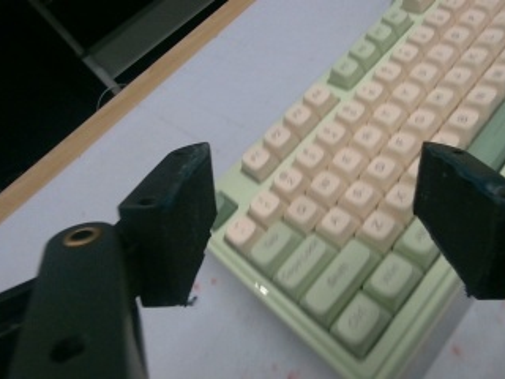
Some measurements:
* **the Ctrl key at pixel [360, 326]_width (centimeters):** 2
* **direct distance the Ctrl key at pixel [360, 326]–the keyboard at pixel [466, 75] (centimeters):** 15
